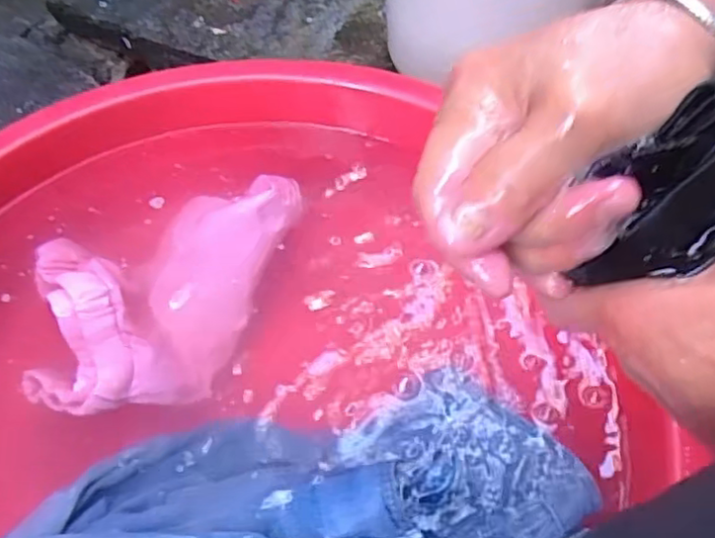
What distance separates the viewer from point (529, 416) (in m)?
0.506

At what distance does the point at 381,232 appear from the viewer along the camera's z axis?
1.998ft

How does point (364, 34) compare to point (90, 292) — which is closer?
point (90, 292)

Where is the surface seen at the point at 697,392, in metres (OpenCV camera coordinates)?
(0.107, 0.039, 0.204)

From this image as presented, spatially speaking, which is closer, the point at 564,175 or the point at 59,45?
the point at 564,175

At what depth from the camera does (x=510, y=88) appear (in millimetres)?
220

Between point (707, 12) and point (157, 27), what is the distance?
91.9 centimetres

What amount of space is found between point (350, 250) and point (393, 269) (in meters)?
0.045

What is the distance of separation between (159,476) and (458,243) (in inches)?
14.95

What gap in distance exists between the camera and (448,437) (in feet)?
1.639

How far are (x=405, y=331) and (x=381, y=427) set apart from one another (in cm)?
8.6

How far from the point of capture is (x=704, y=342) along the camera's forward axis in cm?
20.4

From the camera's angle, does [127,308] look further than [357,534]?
Yes

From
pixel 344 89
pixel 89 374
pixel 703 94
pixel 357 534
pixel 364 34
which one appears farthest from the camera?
pixel 364 34

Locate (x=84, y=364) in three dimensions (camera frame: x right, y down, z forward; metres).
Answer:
(-0.230, 0.080, 0.547)

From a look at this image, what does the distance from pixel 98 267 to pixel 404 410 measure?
0.305m

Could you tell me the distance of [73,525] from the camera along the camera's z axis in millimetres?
466

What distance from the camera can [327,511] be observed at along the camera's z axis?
1.523 ft

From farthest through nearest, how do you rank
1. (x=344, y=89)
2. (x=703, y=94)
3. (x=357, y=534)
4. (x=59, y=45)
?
(x=59, y=45) → (x=344, y=89) → (x=357, y=534) → (x=703, y=94)

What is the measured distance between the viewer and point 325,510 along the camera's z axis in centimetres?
46.5

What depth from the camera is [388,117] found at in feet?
2.134

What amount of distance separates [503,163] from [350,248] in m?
0.386

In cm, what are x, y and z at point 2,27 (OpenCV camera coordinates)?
(-57.6, -39.2, 105.5)
